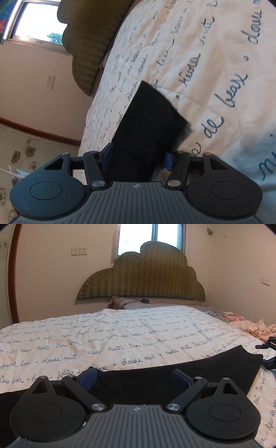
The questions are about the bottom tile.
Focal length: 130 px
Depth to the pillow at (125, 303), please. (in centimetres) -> It's 109.6 cm away.
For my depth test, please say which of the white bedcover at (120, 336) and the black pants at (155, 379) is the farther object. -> Probably the white bedcover.
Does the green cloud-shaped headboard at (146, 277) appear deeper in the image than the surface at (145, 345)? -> yep
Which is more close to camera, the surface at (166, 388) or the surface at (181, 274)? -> The surface at (166, 388) is nearer the lens.
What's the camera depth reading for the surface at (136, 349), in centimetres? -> Roughly 35.0 cm.
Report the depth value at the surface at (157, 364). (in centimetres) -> I'd estimate 29.4 cm.
